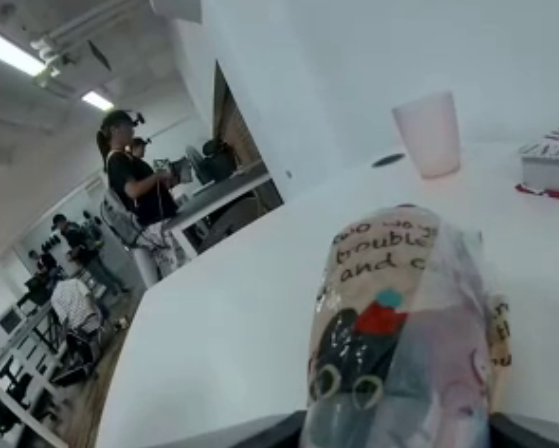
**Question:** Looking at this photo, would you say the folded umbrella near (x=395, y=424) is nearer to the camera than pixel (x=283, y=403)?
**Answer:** yes

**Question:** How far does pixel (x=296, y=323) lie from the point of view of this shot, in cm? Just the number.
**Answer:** 20.4

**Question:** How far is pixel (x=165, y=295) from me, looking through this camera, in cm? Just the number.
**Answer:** 45.3

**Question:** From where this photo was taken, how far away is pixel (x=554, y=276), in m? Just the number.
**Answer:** 0.108

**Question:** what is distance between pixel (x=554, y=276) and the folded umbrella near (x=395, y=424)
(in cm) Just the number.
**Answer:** 14.1

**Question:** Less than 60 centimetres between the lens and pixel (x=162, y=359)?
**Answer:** yes

